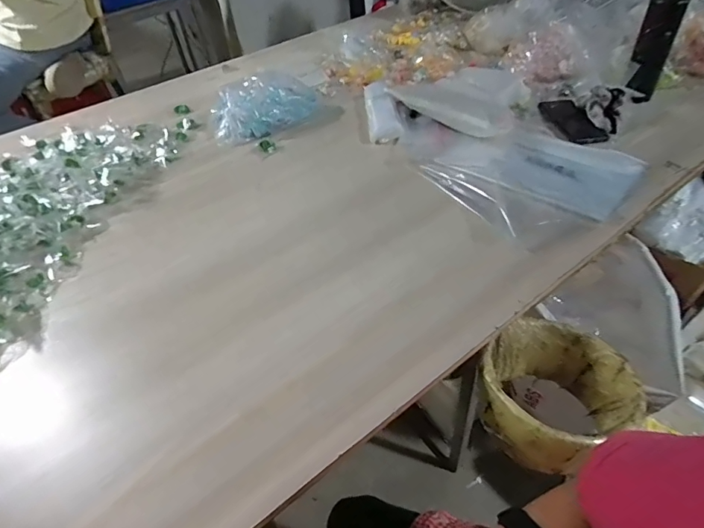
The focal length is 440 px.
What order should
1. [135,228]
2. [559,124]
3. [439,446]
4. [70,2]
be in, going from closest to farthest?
[135,228]
[559,124]
[439,446]
[70,2]

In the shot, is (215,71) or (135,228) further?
(215,71)

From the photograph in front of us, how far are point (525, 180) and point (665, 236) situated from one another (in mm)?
552

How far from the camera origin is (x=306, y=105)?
0.964 m

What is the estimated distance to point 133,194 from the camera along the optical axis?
83.7 centimetres

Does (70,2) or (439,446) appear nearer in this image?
(439,446)

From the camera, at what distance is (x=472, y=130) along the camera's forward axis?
0.821 metres

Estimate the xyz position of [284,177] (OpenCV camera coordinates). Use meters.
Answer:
(-0.133, -0.171, 0.859)

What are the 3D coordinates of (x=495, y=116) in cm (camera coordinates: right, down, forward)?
(26.8, -27.5, 81.1)

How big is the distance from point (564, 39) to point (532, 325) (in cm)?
65.4

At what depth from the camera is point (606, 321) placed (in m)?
0.860

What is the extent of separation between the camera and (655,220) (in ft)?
3.493

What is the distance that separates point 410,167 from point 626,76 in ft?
1.614

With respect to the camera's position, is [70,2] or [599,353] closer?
[599,353]

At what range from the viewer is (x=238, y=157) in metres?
0.888

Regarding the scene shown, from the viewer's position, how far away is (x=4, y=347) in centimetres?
59.1

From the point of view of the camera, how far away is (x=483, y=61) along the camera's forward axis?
43.52 inches

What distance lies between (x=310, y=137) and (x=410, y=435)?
78.9cm

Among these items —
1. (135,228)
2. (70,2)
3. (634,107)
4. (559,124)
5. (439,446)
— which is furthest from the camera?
(70,2)

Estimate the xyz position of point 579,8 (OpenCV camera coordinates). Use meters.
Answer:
(0.488, -0.547, 0.932)

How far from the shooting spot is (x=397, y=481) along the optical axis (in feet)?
3.679

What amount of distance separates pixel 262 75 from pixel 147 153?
1.001 feet

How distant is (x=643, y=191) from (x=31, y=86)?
1.731 metres
